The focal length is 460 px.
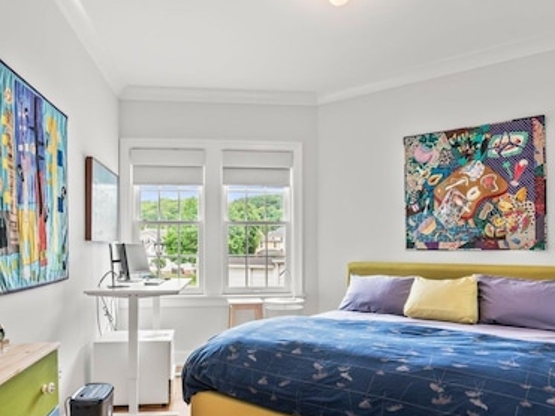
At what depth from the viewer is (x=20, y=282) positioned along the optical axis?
2149 mm

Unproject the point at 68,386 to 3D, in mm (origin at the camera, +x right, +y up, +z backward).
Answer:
(-1332, -1139, -2803)

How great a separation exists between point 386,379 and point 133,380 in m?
1.88

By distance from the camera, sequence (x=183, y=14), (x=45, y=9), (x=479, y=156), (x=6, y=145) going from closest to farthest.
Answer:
(x=6, y=145), (x=45, y=9), (x=183, y=14), (x=479, y=156)

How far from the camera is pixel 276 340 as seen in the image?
8.05 ft

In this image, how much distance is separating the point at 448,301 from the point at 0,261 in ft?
9.39

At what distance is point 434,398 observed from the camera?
5.99ft

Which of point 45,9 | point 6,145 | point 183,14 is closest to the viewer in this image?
point 6,145

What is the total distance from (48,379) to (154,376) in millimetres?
1804

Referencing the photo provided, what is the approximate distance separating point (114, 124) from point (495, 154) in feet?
10.9

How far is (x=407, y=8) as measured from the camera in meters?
3.14

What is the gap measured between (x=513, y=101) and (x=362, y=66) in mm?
1249

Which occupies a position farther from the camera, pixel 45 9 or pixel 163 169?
pixel 163 169

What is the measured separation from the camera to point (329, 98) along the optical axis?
4689 mm

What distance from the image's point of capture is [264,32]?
3.44m

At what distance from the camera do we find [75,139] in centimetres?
316

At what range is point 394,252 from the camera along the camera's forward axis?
4243 millimetres

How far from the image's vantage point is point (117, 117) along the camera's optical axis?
14.5 feet

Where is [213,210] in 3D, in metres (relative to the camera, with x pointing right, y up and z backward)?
(-0.65, -0.03, -4.58)

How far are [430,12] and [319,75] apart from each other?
1268 millimetres

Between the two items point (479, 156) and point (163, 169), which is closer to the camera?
point (479, 156)

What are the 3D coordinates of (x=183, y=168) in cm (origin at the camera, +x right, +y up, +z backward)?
(-94, 38, -458)

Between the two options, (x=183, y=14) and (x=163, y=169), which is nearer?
(x=183, y=14)
